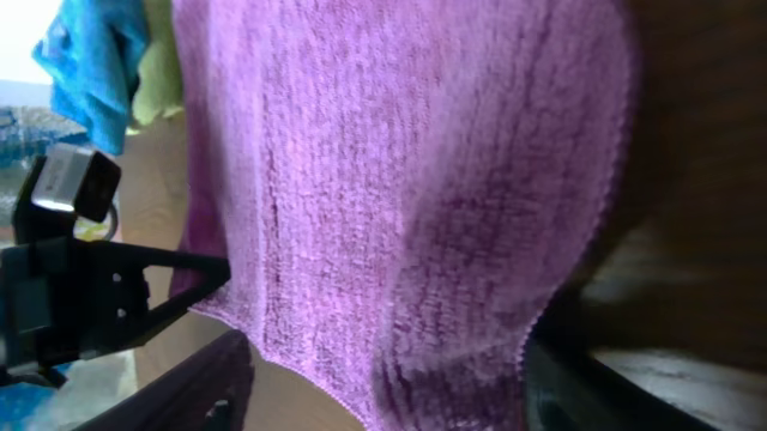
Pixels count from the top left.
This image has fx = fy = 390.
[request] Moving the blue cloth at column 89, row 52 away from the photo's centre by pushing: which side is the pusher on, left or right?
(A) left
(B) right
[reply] B
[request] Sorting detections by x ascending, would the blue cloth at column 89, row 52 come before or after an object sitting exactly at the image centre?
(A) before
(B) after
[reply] A
